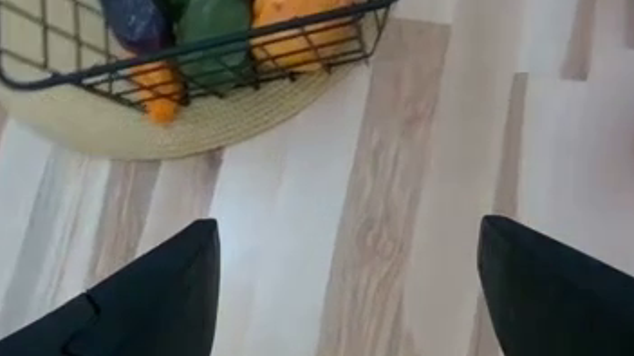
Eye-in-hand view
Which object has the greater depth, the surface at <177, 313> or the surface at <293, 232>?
The surface at <293, 232>

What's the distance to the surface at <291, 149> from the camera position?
Approximately 0.39m

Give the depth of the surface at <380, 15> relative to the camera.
Approximately 0.40m

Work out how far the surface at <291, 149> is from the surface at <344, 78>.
Approximately 0.06m

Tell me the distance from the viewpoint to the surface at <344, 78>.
Approximately 0.39m

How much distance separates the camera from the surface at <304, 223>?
Approximately 0.38m

